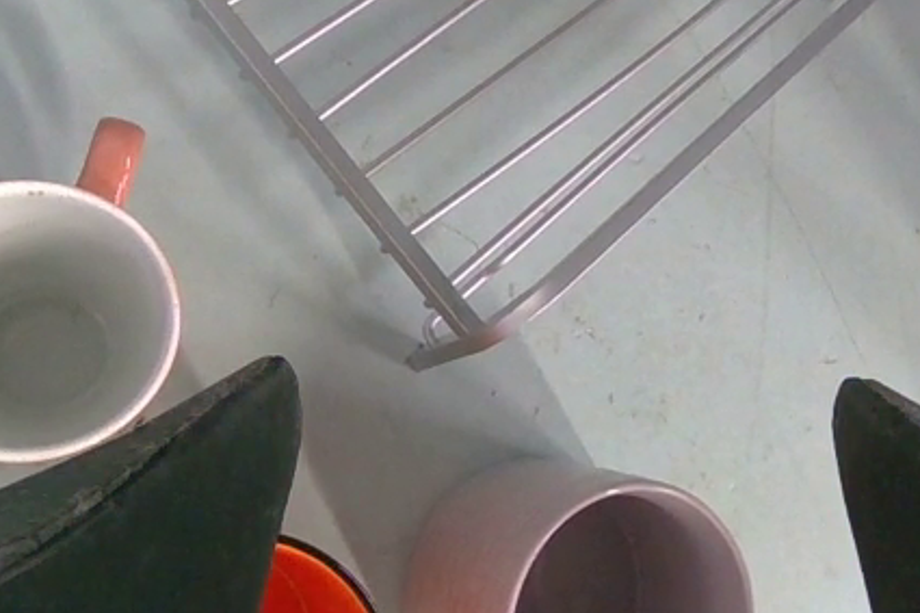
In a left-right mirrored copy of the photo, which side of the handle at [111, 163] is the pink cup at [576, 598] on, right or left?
Left

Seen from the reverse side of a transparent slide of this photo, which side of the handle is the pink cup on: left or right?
Left

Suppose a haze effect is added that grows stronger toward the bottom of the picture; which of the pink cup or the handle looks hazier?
The pink cup

